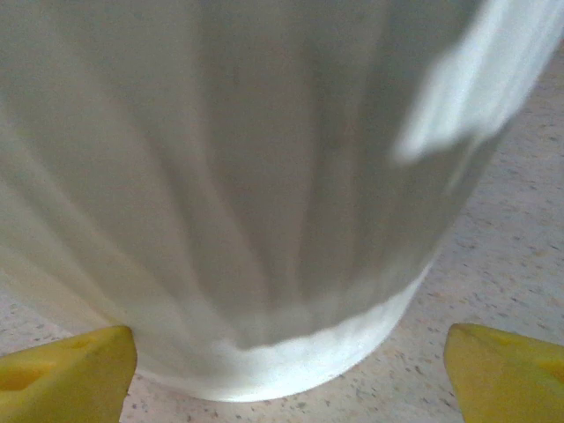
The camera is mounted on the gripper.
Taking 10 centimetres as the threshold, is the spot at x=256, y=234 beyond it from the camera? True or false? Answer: false
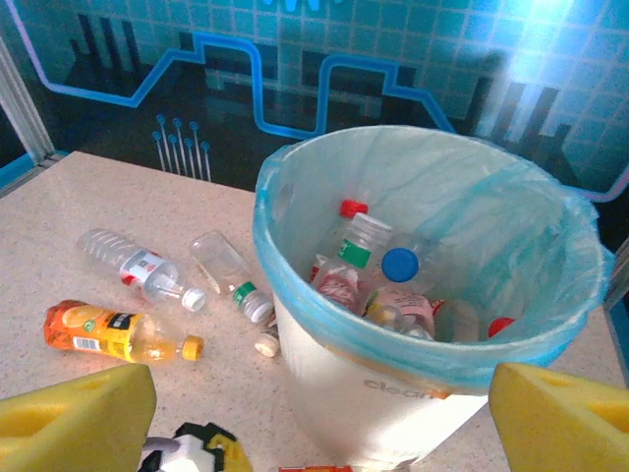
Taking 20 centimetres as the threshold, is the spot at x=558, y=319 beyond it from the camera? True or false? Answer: true
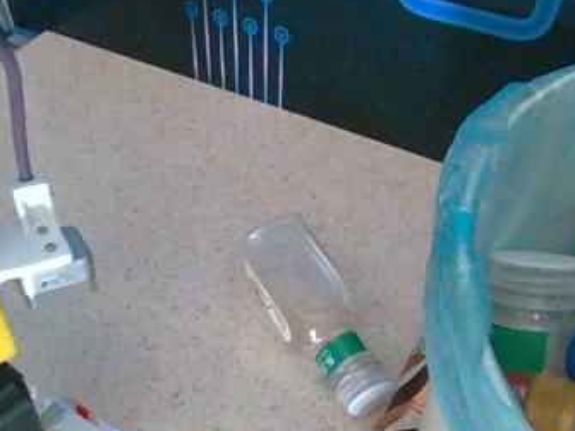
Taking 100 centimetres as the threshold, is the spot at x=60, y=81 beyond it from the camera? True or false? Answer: false
